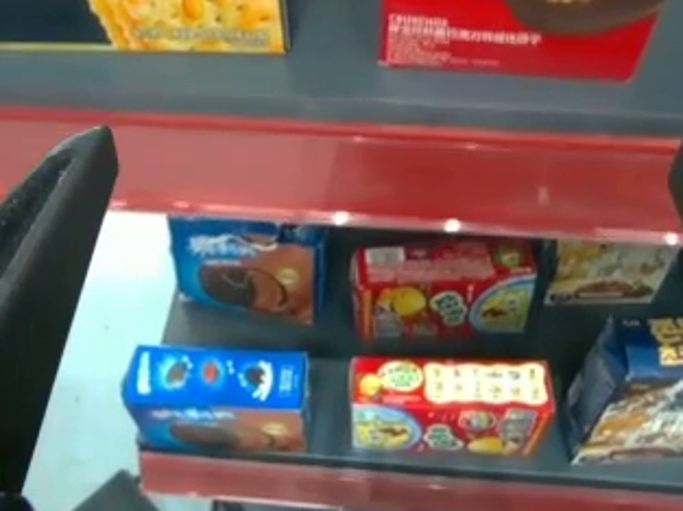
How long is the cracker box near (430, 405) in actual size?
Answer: Estimated 14.8 cm.
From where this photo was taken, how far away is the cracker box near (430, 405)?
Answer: I'd estimate 52.6 cm.
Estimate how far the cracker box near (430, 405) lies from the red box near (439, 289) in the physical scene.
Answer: It's about 11.3 cm.
